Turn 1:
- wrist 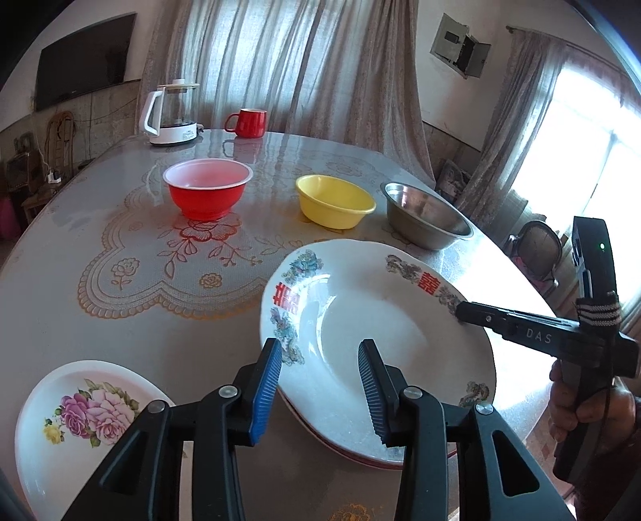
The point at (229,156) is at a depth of 46.8 centimeters.
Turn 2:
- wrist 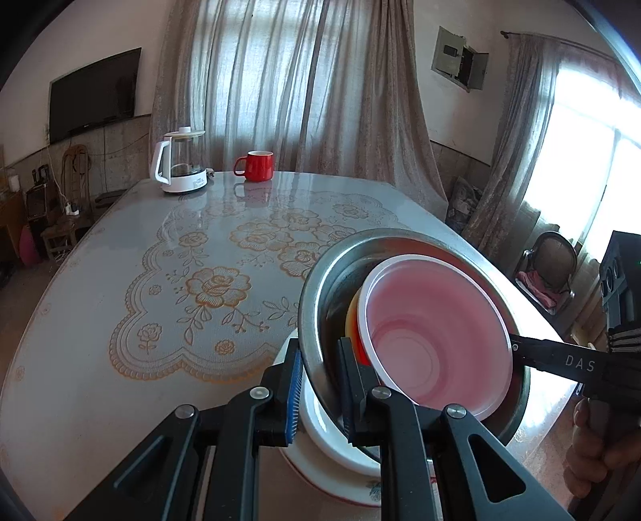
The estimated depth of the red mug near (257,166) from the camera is 65.5 centimeters.
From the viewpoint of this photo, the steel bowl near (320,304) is 13.7 centimeters away.
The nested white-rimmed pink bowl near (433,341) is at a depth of 17.5 centimeters.
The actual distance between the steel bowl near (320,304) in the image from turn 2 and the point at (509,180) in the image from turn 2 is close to 254.8 centimeters.
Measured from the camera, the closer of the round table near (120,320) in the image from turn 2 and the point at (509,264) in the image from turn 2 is the round table near (120,320) in the image from turn 2.
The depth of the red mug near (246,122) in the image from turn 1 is 57.6 centimeters.
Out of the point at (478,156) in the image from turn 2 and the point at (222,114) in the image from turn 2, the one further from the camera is the point at (478,156) in the image from turn 2.
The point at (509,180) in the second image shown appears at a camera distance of 166.6 centimeters.
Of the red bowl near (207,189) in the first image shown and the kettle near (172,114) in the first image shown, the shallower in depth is the red bowl.
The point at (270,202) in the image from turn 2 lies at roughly 56.8 centimeters from the camera.
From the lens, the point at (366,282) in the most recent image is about 14.8 centimeters away.
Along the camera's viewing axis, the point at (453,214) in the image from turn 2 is 233.7 centimeters out.
